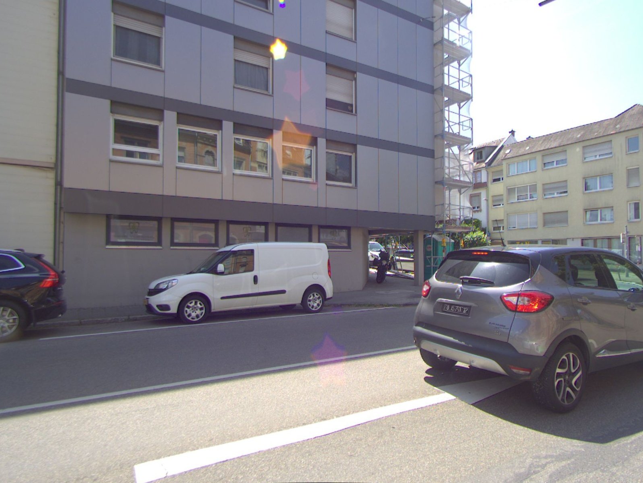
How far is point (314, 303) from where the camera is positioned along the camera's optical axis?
1044 cm

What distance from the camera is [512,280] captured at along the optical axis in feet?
12.7

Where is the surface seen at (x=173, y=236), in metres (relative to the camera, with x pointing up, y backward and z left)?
(0.15, -12.30, 4.60)

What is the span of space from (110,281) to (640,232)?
41.3 meters

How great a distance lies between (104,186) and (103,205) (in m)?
0.50

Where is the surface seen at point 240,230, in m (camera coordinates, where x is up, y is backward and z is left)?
(0.37, -13.42, 2.73)

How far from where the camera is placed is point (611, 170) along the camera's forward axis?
3644 cm

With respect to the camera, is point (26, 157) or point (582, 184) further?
point (582, 184)

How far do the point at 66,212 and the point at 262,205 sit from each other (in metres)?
5.55

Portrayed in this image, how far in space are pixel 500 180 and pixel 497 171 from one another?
4.31 ft

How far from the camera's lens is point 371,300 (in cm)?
1208

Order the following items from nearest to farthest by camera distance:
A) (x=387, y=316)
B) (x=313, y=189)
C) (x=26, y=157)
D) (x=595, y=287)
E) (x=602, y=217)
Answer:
(x=595, y=287), (x=387, y=316), (x=26, y=157), (x=313, y=189), (x=602, y=217)

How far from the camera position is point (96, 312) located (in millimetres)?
10174

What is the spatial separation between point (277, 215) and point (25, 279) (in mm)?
7496

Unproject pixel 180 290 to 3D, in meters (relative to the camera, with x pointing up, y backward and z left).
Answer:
(-1.04, -8.69, 3.09)

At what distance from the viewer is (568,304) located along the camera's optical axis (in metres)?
3.86

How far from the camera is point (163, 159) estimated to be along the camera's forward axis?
38.5 feet

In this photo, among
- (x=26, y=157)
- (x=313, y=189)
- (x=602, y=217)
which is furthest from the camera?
(x=602, y=217)

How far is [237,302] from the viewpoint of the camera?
9.39 m

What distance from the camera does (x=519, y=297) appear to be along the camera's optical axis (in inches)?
149

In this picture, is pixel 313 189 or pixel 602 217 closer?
pixel 313 189

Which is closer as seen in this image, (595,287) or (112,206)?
(595,287)

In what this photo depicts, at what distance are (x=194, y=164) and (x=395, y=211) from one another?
8015 mm
